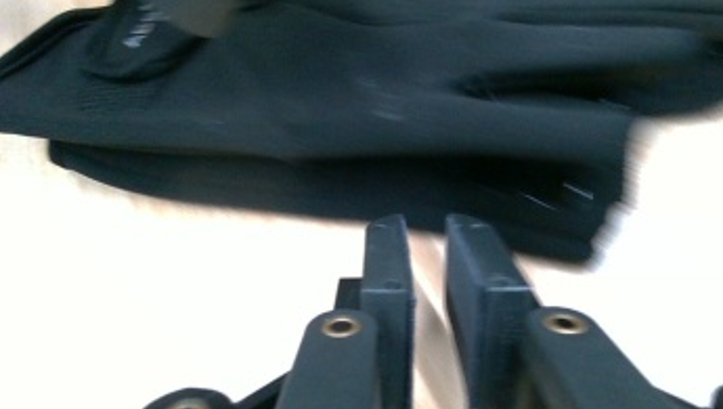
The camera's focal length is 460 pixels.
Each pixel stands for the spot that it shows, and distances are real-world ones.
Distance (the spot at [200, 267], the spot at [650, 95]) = 0.154 metres
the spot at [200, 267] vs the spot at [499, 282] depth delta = 0.067 metres
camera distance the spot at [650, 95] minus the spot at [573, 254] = 0.036 metres
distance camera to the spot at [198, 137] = 0.141 metres
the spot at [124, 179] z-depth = 0.151 metres
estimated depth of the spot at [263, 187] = 0.138 metres
